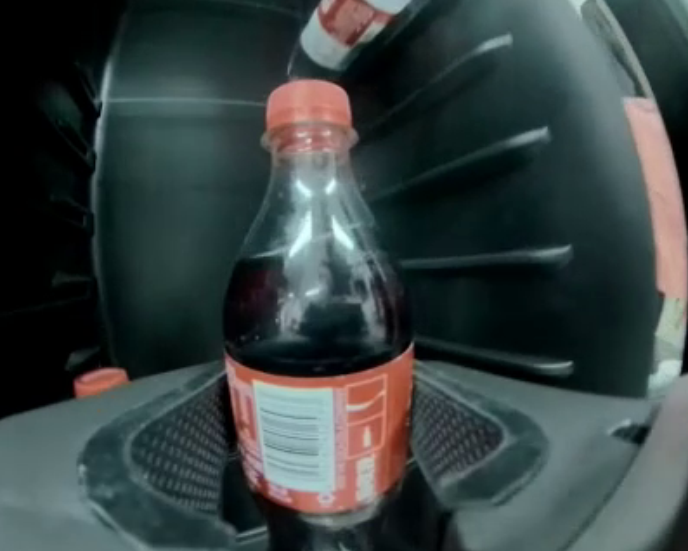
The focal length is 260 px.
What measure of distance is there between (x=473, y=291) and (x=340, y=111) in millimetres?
165

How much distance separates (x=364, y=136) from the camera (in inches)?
10.06

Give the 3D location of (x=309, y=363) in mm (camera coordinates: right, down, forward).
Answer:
(-10, 27, 79)

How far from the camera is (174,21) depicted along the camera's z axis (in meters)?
0.215

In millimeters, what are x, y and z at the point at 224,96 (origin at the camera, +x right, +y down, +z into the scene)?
(-153, -228, 265)

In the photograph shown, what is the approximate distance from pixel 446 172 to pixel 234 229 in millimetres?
231

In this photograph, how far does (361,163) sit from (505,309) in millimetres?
201

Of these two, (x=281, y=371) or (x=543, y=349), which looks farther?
(x=543, y=349)

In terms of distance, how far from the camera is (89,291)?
195mm

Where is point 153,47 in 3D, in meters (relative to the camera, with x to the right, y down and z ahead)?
(-0.251, -0.293, 0.210)

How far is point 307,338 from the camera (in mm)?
81

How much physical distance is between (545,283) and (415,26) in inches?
9.26

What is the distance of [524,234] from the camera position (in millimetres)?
155

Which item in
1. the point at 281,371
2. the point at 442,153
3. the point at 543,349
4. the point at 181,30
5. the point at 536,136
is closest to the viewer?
the point at 281,371

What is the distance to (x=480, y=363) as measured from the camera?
19.3cm

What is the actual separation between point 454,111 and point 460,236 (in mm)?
99

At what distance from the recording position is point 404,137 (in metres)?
0.216

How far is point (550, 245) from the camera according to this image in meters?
0.142

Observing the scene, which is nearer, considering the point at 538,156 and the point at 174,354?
the point at 538,156

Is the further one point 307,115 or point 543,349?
point 543,349

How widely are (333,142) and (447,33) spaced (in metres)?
0.180

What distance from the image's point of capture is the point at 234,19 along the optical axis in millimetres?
256

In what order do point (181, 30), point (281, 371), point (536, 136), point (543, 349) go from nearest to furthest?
point (281, 371), point (536, 136), point (543, 349), point (181, 30)
